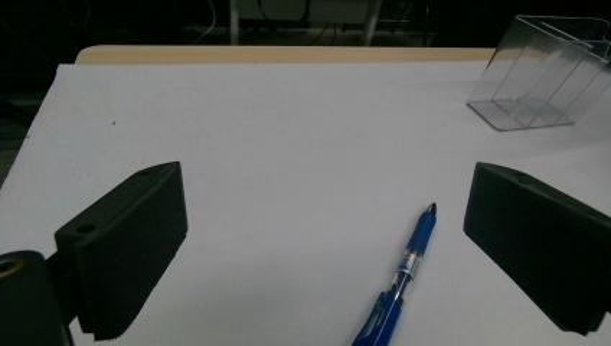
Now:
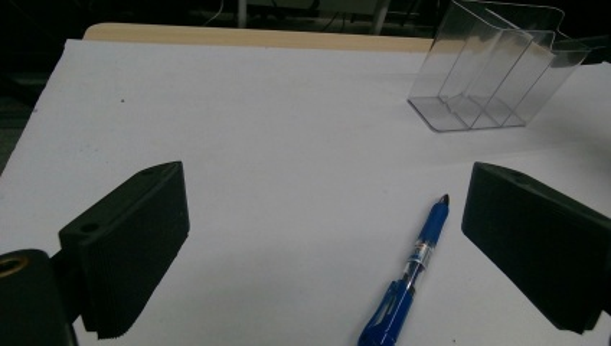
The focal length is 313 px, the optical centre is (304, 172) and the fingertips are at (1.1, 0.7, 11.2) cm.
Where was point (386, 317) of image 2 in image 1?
[375, 329]
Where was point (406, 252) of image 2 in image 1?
[394, 262]
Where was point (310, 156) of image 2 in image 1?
[300, 169]
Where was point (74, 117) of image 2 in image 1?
[66, 142]
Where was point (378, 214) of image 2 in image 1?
[367, 225]
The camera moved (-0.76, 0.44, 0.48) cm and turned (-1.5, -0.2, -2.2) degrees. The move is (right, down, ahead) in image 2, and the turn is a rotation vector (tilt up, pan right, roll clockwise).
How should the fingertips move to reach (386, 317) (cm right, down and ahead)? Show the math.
Match in image 1: (375, 329)
Lens distortion: small
Without the rotation = (375, 329) rotated by (1.5, 0.2, 2.2) degrees = (369, 322)
Parallax in x = 369 − 386 = -17 px
Pixels from centre = 369 − 304 = 65 px
Depth = (focal length × move right − pixels from centre × move ahead) / parallax = (313 × (-0.76) − 65 × 0.48) / (-17) = (-237.88 − 31.2) / (-17) = -269.08 / (-17) = 15.8 cm
Right of the camera = (x − centre x) × depth / focal length = (386 − 304) × 15.8 / 313 = 4.1 cm
Down from the camera = (y − centre y) × depth / focal length = (317 − 172) × 15.8 / 313 = 7.3 cm
Offset = (right, down, depth) − fingertips = (4.1, 7.3, 15.8) − (1.1, 0.7, 11.2) = (3.0, 6.6, 4.6) cm
If I closed now, would that point be between the fingertips? no
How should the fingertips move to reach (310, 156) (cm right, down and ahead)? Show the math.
Match in image 1: (300, 169)
Lens distortion: small
Without the rotation = (300, 169) rotated by (1.5, 0.2, 2.2) degrees = (301, 161)
Parallax in x = 301 − 310 = -9 px, too small to triangulate
Depth by eye ≈ 24.9 cm
Right of the camera = (x − centre x) × depth / focal length = (310 − 304) × 24.9 / 313 = 0.5 cm
Down from the camera = (y − centre y) × depth / focal length = (156 − 172) × 24.9 / 313 = -1.3 cm
Offset = (right, down, depth) − fingertips = (0.5, -1.3, 24.9) − (1.1, 0.7, 11.2) = (-0.6, -2.0, 13.7) cm
If I closed now, would that point be between the fingertips? no
